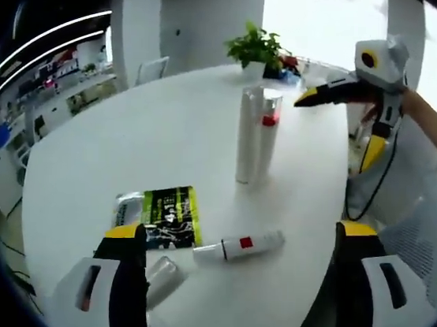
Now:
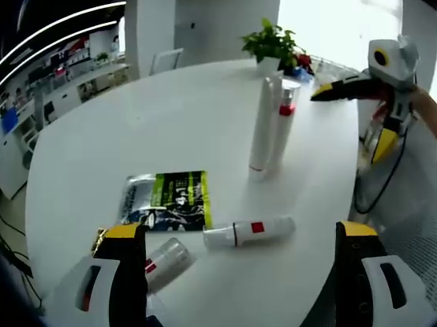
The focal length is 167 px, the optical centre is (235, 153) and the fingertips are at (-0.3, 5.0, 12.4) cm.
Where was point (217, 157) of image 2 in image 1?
[203, 170]
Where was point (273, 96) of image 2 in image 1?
[254, 108]
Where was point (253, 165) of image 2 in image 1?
[239, 178]
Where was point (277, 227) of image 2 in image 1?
[266, 241]
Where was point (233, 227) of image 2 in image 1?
[221, 243]
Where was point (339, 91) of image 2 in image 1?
[324, 95]
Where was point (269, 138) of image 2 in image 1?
[253, 150]
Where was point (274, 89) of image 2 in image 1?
[256, 100]
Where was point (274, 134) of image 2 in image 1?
[259, 146]
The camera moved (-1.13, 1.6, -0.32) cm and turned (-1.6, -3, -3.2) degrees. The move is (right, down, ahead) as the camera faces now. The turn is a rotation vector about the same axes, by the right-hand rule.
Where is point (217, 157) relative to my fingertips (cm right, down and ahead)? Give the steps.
Match in image 1: (203, 170)
Lens distortion: small
With the camera's turn undone = (203, 170) rotated by (1.6, 3, 3.2) degrees = (211, 164)
Parallax in y = 164 - 157 = 7 px, too small to triangulate
Depth by eye ≈ 34.0 cm
Right of the camera = (x - centre x) × depth / focal length = (217 - 235) × 34.0 / 167 = -3.7 cm
Down from the camera = (y - centre y) × depth / focal length = (157 - 153) × 34.0 / 167 = 0.8 cm
Offset = (right, down, depth) - fingertips = (-3.7, 0.8, 34.0) - (-0.3, 5.0, 12.4) = (-3.4, -4.2, 21.6) cm
Between the fingers? no
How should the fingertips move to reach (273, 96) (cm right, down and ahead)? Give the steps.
Match in image 1: (254, 108)
Lens distortion: too large to triangulate
Depth by eye ≈ 19.6 cm
Right of the camera ≈ 4.7 cm
Down from the camera ≈ -7.1 cm
Offset = (right, down, depth) - fingertips = (4.7, -7.1, 19.6) - (-0.3, 5.0, 12.4) = (5.0, -12.1, 7.2) cm
Between the fingers? no
